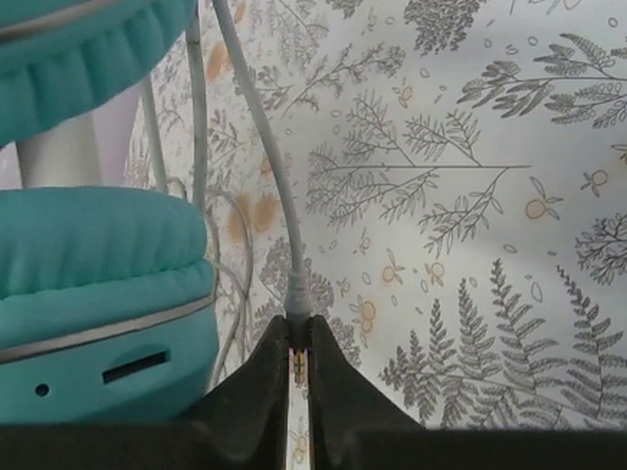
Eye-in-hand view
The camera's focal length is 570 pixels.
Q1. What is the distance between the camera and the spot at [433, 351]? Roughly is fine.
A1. ~0.26 meters

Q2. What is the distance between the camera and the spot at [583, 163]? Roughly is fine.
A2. ~0.21 meters

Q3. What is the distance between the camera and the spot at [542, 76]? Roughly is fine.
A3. ~0.24 meters

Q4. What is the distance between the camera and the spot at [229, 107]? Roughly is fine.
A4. ~0.50 meters

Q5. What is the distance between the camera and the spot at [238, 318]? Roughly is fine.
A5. ~0.42 meters

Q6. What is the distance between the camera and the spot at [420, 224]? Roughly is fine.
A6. ~0.28 meters

